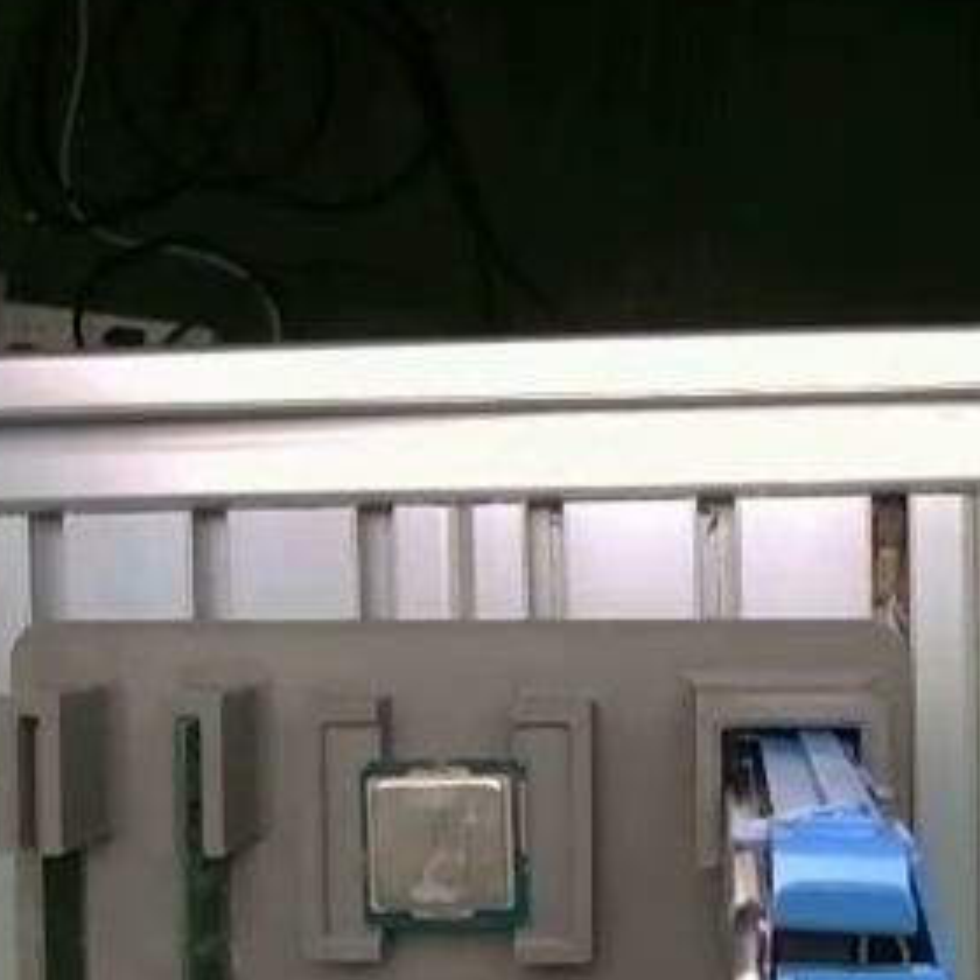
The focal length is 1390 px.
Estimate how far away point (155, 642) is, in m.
0.32
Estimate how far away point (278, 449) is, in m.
0.33
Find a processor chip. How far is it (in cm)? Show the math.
Position in the image: (446, 862)
Edge pixels: (444, 764), (444, 925)
Apparent span = 925 - 764 = 161 px
Actual span ≈ 3.6 cm
Distance = focal length · actual span / apparent span = 1390 · 3.6 / 161 = 31.1 cm
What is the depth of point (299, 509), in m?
0.33
